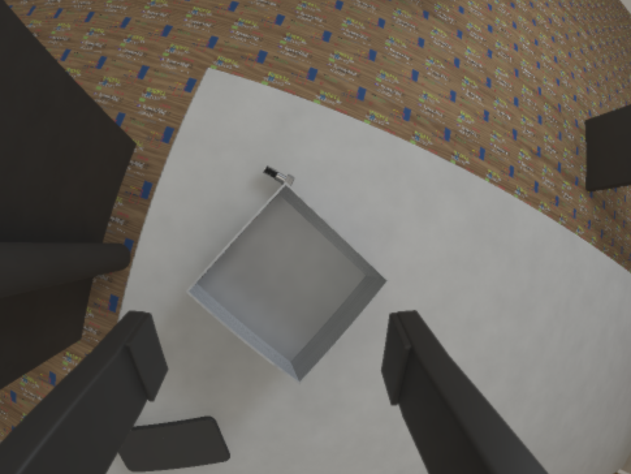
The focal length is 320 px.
The camera sees the bolt at <279, 176> at a depth of 0.341 m.
The distance between the camera and the bin at <289, 284> comes out to 0.351 m.
The point at <410, 284> and the bin at <289, 284> sit about 0.152 m from each other.
The point at <469, 371> appears at a camera distance of 0.411 m.
